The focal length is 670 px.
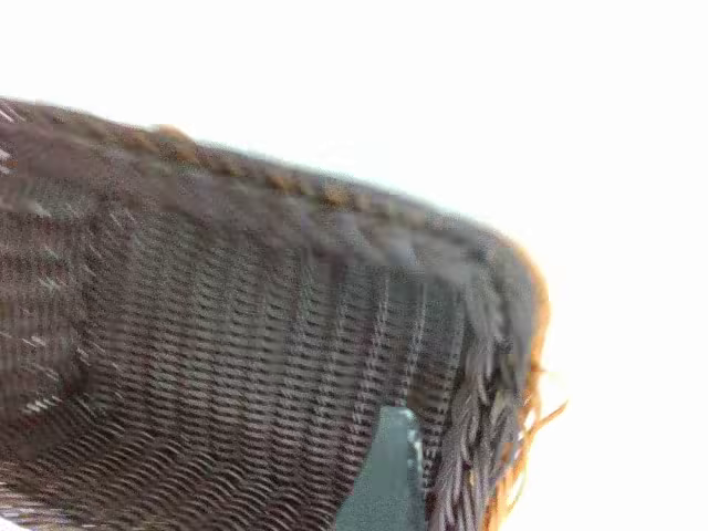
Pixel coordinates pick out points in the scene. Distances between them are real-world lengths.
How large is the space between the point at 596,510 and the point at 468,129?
228 mm

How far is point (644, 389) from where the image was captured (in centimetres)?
37.8

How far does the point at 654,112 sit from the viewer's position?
0.367 meters

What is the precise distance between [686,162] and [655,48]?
6.4 centimetres

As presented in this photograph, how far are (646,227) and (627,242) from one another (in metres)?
0.013

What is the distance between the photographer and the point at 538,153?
0.381 meters

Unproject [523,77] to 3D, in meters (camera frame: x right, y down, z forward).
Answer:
(0.098, -0.108, 0.379)

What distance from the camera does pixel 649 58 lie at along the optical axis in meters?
0.366

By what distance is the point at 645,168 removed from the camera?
0.370 m

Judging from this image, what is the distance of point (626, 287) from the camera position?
0.377m

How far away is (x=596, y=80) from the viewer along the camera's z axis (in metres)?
0.372

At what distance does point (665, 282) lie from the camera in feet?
1.223

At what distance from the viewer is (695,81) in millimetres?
363

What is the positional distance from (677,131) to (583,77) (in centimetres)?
5.7

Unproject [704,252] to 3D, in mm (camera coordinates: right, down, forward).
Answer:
(193, -10, 368)

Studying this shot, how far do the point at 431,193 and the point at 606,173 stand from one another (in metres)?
0.096

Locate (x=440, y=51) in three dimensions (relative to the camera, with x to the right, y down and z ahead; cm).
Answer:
(5.3, -12.5, 38.5)

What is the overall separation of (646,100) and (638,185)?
46 mm
